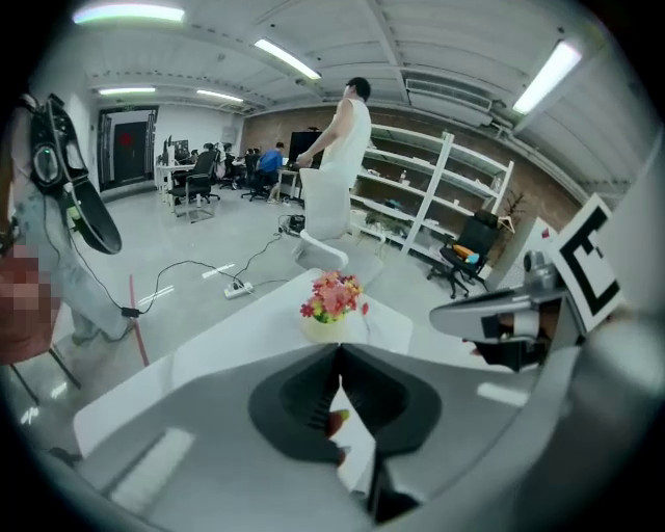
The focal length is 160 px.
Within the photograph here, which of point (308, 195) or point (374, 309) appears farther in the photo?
point (308, 195)

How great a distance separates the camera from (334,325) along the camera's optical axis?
403 millimetres

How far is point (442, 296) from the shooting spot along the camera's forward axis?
169.4cm

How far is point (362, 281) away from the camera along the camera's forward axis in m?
0.813

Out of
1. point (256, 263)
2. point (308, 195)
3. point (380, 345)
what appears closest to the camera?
point (380, 345)

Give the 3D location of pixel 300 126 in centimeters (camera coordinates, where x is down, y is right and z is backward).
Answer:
(-359.0, -95.6, -316.9)

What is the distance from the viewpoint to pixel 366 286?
0.809 metres

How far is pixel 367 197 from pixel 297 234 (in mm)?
1732

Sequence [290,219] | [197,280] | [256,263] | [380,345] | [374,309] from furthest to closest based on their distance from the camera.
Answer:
[290,219], [256,263], [197,280], [374,309], [380,345]

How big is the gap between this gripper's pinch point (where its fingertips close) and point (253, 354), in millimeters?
359

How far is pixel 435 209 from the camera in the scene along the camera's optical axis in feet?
8.162

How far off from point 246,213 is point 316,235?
2.168 meters

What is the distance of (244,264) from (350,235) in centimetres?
179.2

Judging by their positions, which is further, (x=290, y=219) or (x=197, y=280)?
(x=290, y=219)

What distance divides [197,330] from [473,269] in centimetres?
257.0

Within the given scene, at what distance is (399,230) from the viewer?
2.741m

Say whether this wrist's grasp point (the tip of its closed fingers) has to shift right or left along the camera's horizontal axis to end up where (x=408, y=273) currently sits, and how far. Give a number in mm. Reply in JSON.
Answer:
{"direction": "right", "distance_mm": 926}

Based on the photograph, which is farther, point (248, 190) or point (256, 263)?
point (248, 190)

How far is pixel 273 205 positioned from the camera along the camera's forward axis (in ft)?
10.129

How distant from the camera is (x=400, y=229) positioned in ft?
9.081

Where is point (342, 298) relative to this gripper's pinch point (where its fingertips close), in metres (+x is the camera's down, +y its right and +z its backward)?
(0.021, 0.002, -0.241)

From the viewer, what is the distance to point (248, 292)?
40.08 inches

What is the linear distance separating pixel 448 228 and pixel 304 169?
280.9cm

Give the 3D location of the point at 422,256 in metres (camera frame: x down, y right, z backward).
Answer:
(-0.183, 1.549, -2.682)

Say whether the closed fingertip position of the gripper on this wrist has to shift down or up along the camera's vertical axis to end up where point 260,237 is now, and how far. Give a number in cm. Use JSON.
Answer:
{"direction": "up", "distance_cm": 40.2}

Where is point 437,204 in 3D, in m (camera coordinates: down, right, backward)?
(-1.120, 1.800, -2.445)

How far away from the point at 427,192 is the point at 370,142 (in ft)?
4.496
